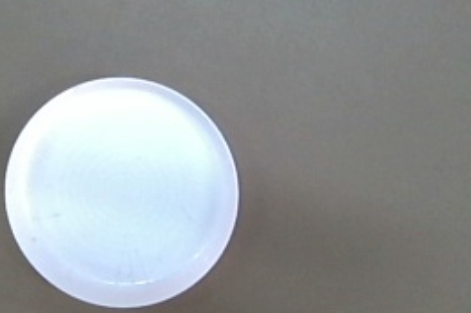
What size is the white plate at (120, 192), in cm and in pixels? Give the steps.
True size ≈ 18.6 cm
Edges: (39, 110), (206, 276)
Size in the image = √((206 - 39)² + (276 - 110)²) = 235 px
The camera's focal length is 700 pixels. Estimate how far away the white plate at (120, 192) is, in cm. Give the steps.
Depth = focal length · true size / size in the image = 700 · 18.6 / 235 = 55.4 cm
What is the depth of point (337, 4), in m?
0.54
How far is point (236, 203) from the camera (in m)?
0.55
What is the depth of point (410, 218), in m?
0.56
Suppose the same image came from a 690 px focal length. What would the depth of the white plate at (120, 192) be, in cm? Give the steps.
Depth = focal length · true size / size in the image = 690 · 18.6 / 235 = 54.6 cm
